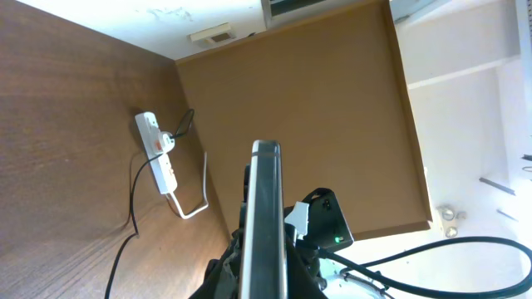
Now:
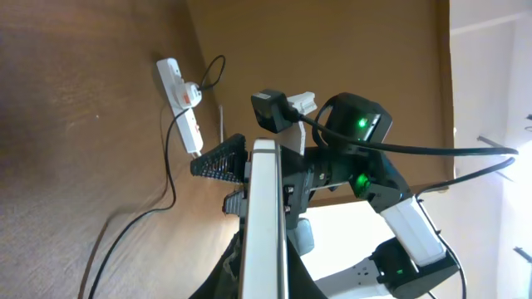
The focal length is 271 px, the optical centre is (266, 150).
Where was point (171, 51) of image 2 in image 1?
[152, 106]
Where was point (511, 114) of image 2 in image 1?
[508, 155]
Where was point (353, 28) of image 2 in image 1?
[320, 81]
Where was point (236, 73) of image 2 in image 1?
[219, 123]
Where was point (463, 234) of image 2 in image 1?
[481, 285]
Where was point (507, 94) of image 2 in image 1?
[500, 135]
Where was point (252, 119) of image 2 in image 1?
[234, 164]
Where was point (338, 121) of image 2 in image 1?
moved
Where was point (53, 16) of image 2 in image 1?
[39, 84]
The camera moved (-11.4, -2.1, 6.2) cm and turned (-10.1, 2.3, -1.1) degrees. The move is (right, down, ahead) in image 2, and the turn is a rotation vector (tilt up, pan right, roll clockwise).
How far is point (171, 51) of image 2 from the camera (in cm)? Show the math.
In image 1: (152, 106)
Lens distortion: small
With the camera's turn undone = (152, 106) rotated by (10.1, -2.3, 1.1) degrees = (135, 51)
Parallax in x = 135 − 171 = -36 px
Pixels from centre = 135 − 266 = -131 px
Depth = (focal length × move right − pixels from centre × move ahead) ÷ parallax = (271 × (-11.4) − (-131) × 6.2) ÷ (-36) = (-3089.4 − (-812.2)) ÷ (-36) = -2277.2 ÷ (-36) = 63.3 cm
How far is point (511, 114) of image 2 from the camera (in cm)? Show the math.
In image 1: (508, 155)
Lens distortion: small
With the camera's turn undone = (508, 155) rotated by (10.1, -2.3, 1.1) degrees = (492, 112)
Parallax in x = 492 − 511 = -19 px
Pixels from centre = 492 − 266 = 226 px
Depth = (focal length × move right − pixels from centre × move ahead) ÷ parallax = (271 × (-11.4) − 226 × 6.2) ÷ (-19) = (-3089.4 − 1401.2) ÷ (-19) = -4490.6 ÷ (-19) = 236.3 cm
